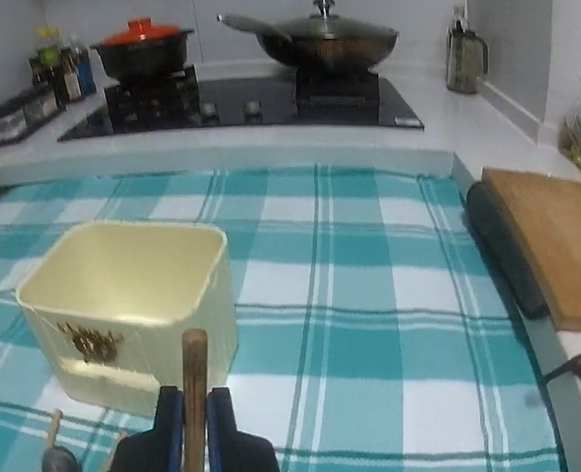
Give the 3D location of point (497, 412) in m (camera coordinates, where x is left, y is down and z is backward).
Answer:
(-0.199, 0.151, -0.343)

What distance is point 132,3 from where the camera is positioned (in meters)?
1.076

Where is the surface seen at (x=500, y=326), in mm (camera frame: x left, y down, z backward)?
(-238, 91, -436)

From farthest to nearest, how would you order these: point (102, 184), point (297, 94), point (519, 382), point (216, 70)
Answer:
point (216, 70) > point (297, 94) > point (102, 184) > point (519, 382)

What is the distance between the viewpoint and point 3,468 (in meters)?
0.275

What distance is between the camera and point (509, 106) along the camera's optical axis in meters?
0.866

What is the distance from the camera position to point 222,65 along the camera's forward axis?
1182 millimetres

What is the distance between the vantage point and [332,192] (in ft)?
2.224

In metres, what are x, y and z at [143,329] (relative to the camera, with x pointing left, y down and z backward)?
(0.098, 0.062, -0.273)

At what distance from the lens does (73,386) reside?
33.7 centimetres

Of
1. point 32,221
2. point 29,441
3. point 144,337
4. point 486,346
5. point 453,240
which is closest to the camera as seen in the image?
point 144,337

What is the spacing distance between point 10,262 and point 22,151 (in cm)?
38.1

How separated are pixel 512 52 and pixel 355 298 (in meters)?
0.749

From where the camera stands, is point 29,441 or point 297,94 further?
point 297,94

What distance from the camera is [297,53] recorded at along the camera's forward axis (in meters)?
0.812

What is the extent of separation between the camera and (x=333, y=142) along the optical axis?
0.716m

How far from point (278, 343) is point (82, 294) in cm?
19.9

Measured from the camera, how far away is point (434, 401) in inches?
13.99

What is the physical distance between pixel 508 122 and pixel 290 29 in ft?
1.645

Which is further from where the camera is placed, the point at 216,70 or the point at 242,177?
the point at 216,70

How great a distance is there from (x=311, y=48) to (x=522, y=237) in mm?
543

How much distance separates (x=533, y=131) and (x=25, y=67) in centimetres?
126.7

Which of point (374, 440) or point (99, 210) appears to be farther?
point (99, 210)
